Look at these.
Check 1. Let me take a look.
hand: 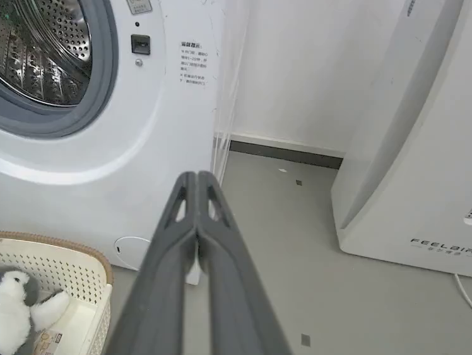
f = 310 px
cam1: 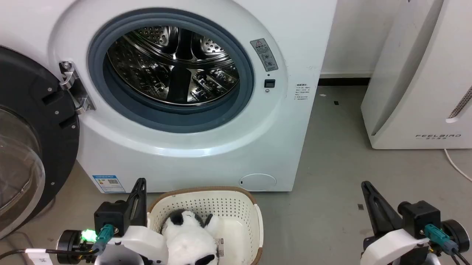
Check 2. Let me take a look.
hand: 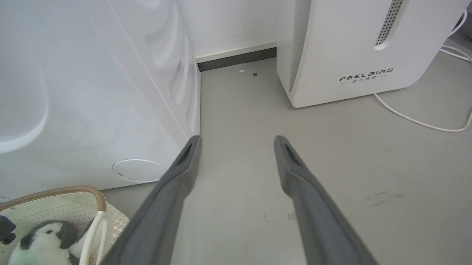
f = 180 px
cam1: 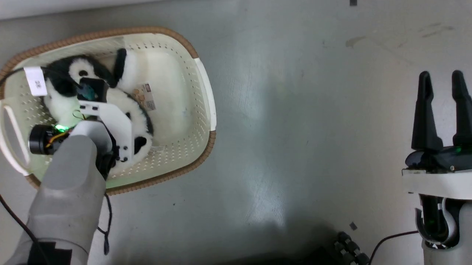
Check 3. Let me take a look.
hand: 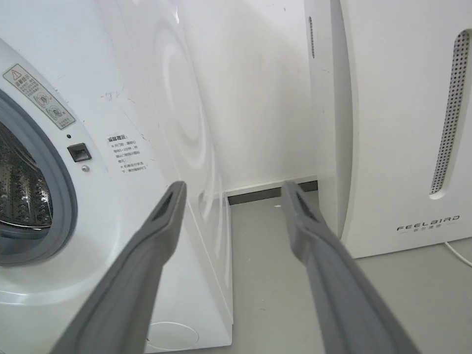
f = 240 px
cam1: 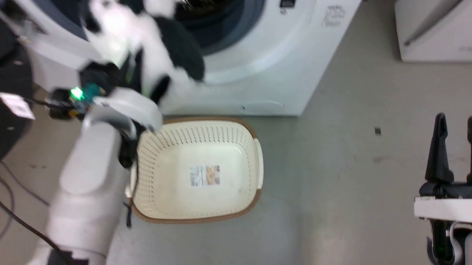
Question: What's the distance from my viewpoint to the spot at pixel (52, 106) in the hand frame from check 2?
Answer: 245mm.

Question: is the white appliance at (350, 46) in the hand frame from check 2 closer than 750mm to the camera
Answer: Yes.

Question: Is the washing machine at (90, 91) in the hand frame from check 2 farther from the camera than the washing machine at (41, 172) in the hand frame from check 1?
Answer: No.

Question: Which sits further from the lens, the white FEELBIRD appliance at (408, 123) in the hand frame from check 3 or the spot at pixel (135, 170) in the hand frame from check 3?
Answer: The white FEELBIRD appliance at (408, 123) in the hand frame from check 3.

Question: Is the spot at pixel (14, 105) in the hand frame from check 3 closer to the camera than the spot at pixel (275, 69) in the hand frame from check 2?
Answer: Yes.

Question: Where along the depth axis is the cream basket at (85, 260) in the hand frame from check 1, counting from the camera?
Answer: 506mm.

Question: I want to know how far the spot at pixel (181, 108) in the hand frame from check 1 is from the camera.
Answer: 369mm.

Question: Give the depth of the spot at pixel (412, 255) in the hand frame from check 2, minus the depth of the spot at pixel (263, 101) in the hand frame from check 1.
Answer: -605mm.

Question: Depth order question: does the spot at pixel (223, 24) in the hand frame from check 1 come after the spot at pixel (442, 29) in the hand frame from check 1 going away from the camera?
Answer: No.

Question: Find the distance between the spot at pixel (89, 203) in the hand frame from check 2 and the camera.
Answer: 367mm.

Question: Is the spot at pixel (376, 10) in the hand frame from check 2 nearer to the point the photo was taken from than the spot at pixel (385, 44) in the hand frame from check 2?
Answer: Yes.

